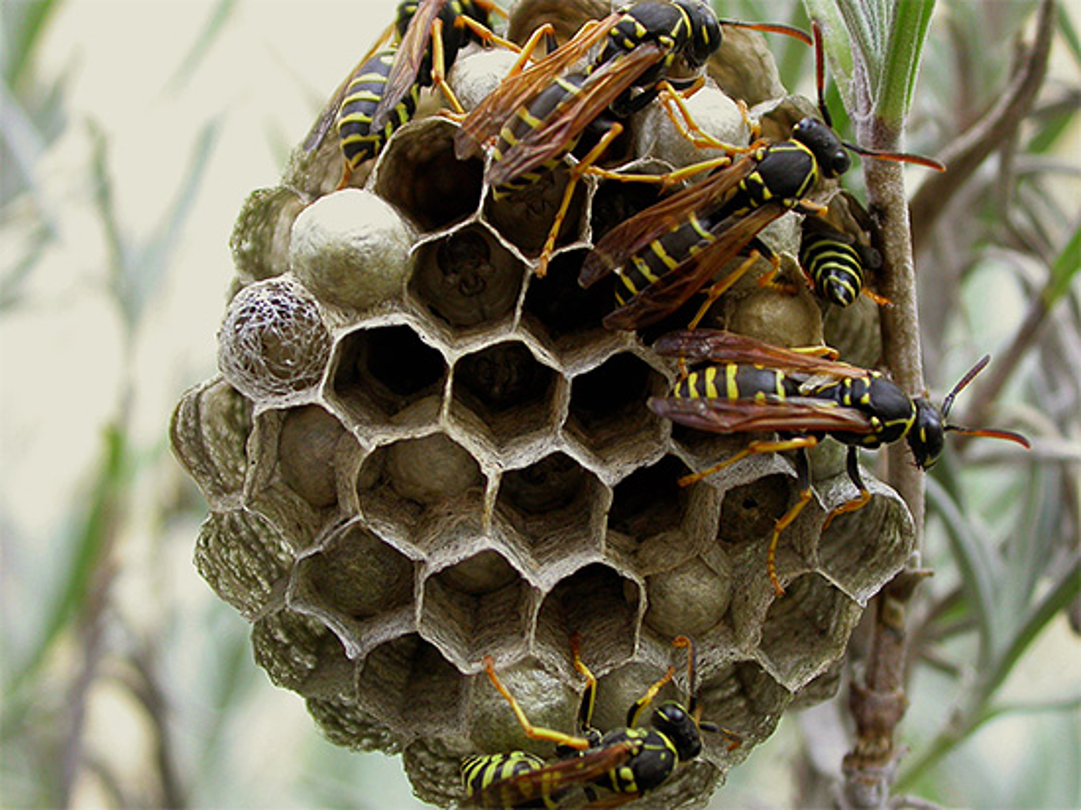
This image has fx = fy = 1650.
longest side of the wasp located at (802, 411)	0.016 m.
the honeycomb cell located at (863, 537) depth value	0.075 m.
